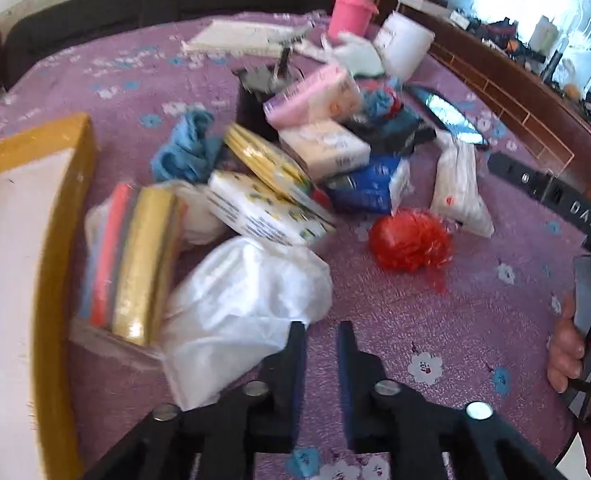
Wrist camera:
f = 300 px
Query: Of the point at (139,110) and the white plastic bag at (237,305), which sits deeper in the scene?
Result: the point at (139,110)
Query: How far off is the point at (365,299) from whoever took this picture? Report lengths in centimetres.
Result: about 18.7 cm
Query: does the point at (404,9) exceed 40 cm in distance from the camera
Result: yes
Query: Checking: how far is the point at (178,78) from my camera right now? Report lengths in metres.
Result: about 0.333 m
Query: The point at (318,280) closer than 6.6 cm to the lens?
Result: no
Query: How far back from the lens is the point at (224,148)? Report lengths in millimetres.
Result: about 210 mm
